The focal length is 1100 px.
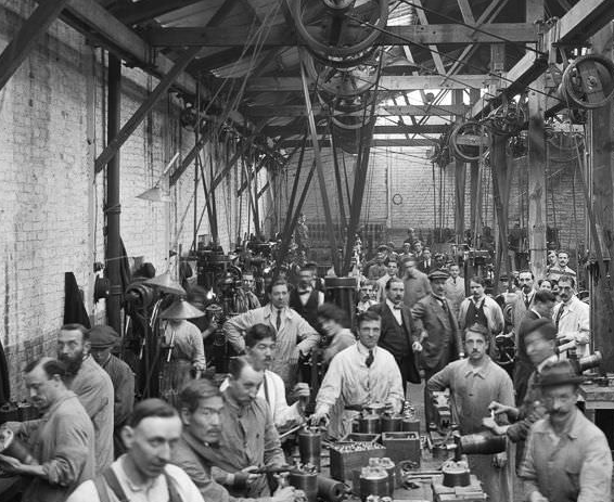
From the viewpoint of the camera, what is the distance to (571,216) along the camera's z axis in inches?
1263

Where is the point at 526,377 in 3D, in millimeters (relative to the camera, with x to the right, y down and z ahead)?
(1926, 1110, 9552)

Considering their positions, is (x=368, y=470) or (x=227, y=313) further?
(x=227, y=313)

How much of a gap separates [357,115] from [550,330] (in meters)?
7.38

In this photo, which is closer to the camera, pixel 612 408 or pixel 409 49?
pixel 612 408

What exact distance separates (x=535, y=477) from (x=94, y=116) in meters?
8.99

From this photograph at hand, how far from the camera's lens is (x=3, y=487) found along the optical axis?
7.13 meters

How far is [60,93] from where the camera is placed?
1186cm

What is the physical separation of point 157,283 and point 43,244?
1.89 m

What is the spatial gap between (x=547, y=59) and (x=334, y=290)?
3.34m

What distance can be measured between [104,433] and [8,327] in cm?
331

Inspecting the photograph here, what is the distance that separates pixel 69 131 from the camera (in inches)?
481

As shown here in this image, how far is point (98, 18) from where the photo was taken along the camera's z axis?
35.7ft

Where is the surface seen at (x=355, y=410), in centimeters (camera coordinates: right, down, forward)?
(35, 116, 792)

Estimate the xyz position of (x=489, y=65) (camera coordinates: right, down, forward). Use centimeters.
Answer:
(289, -290, 1765)

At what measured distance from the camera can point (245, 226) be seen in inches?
1079

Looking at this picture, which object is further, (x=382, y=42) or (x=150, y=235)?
(x=150, y=235)

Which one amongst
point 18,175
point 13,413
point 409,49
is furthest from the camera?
point 409,49

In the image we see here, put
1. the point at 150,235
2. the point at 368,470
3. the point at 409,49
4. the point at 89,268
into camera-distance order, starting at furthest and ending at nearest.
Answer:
1. the point at 409,49
2. the point at 150,235
3. the point at 89,268
4. the point at 368,470

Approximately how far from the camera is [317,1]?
15013mm

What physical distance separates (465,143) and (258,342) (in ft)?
44.2

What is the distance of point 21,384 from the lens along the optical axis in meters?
10.1

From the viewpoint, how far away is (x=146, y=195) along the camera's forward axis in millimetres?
12453
